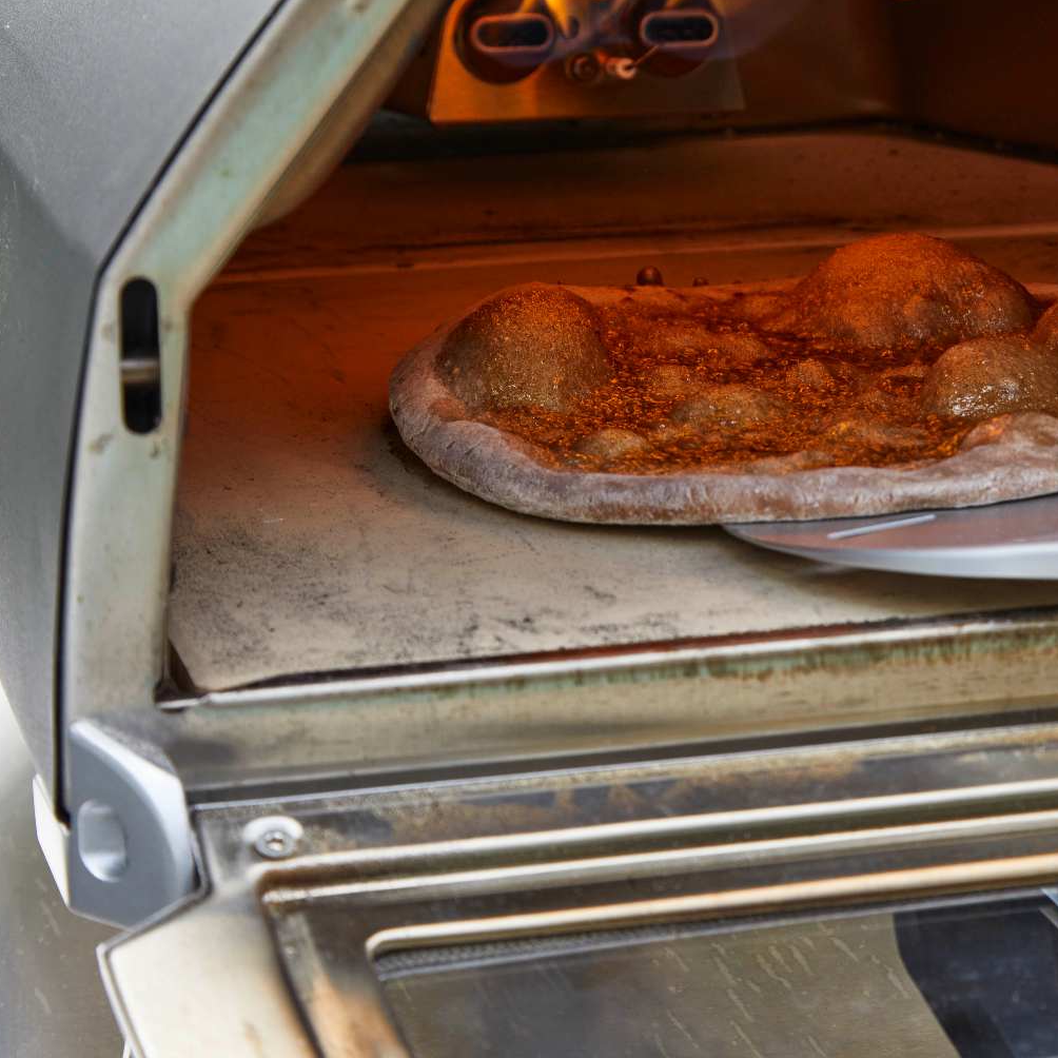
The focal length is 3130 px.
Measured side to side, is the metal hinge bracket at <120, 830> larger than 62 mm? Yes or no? No.
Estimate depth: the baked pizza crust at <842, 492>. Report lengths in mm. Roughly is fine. 846
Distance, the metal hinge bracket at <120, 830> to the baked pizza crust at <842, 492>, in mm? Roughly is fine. 211
